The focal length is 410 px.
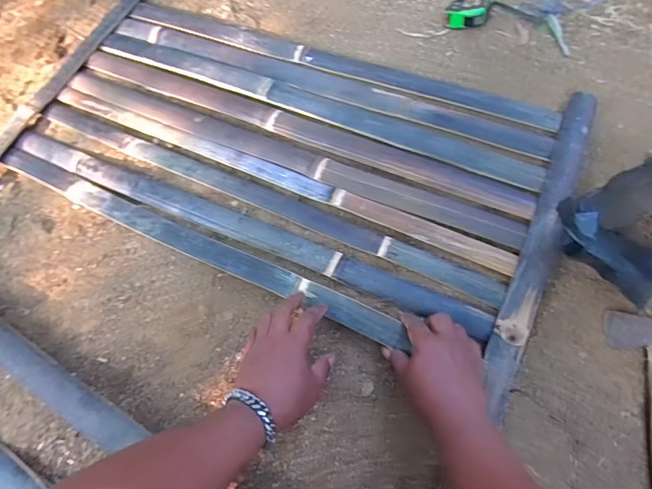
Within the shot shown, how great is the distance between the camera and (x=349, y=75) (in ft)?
2.369

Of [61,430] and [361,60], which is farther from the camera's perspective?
[361,60]

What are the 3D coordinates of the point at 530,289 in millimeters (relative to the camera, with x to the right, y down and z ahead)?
(263, 58, 533)

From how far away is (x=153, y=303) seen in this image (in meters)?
0.596

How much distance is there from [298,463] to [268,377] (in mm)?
137

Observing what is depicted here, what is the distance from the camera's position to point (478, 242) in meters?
0.576

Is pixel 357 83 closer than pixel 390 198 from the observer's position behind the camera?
No

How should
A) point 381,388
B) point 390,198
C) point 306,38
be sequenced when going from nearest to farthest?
1. point 381,388
2. point 390,198
3. point 306,38

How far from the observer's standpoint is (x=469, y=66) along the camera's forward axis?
0.728 meters

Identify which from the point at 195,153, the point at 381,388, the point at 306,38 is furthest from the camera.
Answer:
the point at 306,38

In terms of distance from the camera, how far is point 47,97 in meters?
0.744

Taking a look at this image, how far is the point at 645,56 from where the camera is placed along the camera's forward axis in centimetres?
71.5

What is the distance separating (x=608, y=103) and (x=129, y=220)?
786mm

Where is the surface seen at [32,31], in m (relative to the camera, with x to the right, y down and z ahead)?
(-0.594, -0.432, 0.840)

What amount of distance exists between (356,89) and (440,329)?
435 mm

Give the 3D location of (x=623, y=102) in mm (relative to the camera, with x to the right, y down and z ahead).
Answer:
(488, -232, 679)

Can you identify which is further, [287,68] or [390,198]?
[287,68]

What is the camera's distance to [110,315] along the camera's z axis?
59.0cm

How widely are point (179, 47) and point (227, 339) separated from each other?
1.813 feet

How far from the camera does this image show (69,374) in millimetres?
542

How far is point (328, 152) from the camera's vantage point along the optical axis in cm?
65.7

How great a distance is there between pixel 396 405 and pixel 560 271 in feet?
0.956

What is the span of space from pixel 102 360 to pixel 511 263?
56.9 centimetres
